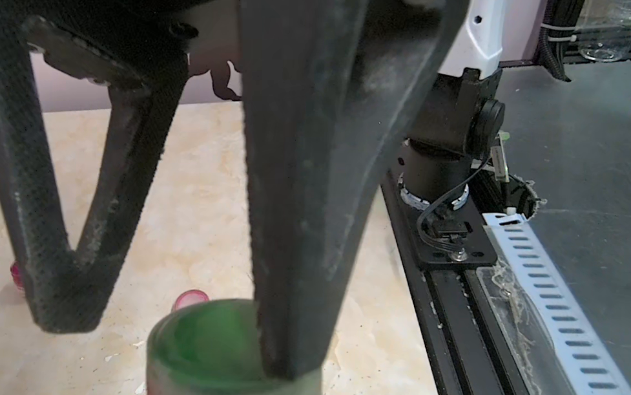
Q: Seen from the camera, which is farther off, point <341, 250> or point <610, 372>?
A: Point <610, 372>
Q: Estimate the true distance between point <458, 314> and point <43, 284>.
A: 381 mm
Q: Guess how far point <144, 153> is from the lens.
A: 109 mm
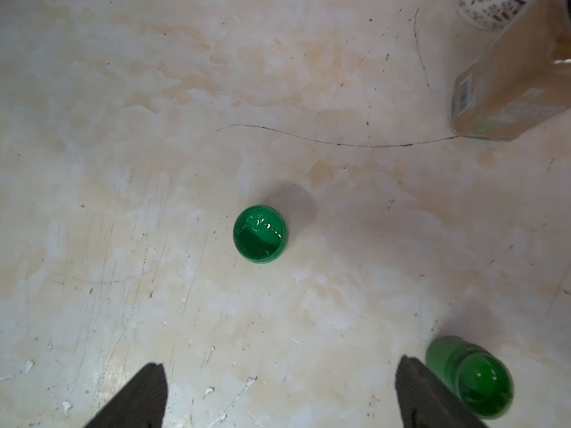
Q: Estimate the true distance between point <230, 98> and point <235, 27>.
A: 53 mm
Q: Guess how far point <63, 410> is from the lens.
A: 195 mm
